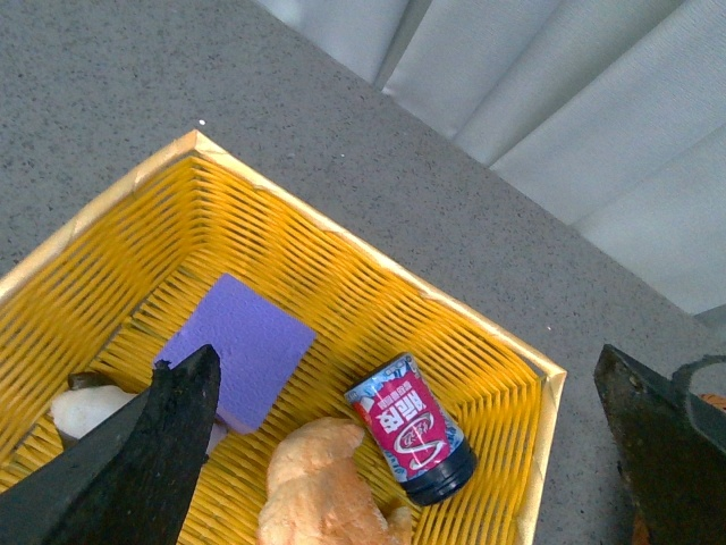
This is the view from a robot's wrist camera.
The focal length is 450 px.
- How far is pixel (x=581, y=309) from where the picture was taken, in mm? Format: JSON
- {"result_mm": 411}
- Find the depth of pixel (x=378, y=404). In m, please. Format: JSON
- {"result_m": 0.257}
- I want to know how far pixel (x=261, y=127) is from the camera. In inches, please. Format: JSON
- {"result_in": 14.2}
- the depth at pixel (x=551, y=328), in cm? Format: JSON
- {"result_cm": 38.9}
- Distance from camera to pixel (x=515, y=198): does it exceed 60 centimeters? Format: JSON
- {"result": false}
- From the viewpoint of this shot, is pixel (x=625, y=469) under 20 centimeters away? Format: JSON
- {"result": true}
